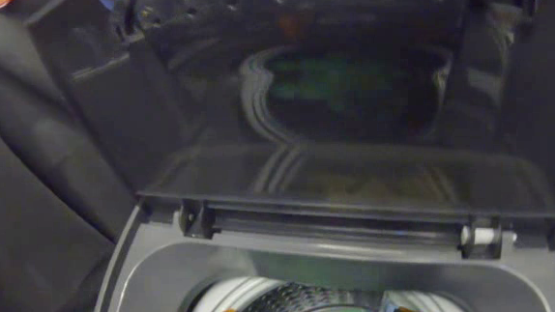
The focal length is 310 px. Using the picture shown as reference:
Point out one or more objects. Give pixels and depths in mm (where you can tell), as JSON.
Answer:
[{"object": "top-loading washing machine", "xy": [151, 278], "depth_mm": 227}, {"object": "dark glass lid", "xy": [335, 65]}]

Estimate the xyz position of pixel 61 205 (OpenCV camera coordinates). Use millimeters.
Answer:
(-704, 145, 805)

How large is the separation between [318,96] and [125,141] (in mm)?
136

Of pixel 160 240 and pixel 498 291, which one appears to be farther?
pixel 160 240

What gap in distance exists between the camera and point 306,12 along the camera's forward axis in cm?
11.6

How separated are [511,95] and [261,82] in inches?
4.70

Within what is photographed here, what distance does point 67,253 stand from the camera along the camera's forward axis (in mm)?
820

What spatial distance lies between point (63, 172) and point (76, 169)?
0.167 ft

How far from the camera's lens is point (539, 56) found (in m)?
0.10

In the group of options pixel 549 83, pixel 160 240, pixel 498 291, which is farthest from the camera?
pixel 160 240

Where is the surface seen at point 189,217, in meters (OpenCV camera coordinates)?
(-0.068, 0.052, 0.226)

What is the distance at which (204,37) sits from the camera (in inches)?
5.24

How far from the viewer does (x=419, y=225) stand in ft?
0.58

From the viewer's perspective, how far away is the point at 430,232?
175mm

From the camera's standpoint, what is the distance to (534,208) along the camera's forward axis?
0.465ft

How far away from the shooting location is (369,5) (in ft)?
0.35

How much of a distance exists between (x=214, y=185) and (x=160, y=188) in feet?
0.16

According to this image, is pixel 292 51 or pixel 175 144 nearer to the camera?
pixel 292 51
